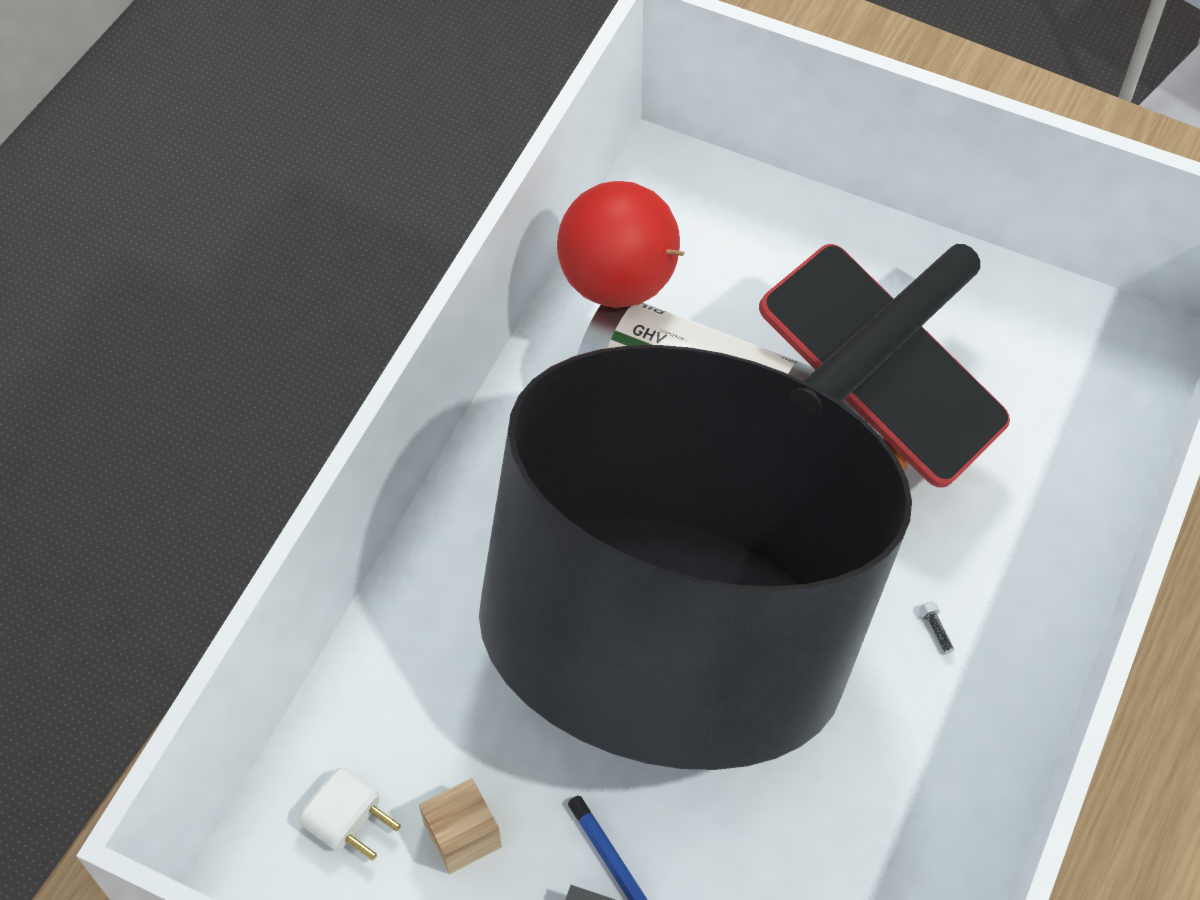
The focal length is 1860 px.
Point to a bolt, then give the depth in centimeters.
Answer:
[936,624], 101.1 centimeters

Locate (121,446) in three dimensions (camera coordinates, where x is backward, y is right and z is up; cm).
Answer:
(-214.6, -55.2, 0.4)

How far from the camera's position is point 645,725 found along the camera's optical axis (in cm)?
87.4

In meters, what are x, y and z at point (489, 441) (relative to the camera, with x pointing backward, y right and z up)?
(-1.080, -0.064, 0.005)

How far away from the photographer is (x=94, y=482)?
2.121 meters

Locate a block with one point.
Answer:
(460, 825)

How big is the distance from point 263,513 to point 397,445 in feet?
3.719

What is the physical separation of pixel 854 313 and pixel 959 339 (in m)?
0.107

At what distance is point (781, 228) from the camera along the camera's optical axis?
3.799ft

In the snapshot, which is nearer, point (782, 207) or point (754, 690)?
point (754, 690)

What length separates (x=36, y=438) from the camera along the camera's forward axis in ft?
7.061

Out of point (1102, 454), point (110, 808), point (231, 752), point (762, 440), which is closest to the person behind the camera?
point (110, 808)

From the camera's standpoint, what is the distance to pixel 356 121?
239.4cm

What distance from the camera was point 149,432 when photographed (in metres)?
2.155

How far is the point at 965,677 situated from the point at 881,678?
4.5 cm

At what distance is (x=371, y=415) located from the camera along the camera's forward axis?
0.952 m

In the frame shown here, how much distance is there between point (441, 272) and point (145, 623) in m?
0.560

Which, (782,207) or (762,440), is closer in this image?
(762,440)

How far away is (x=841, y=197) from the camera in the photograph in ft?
3.839
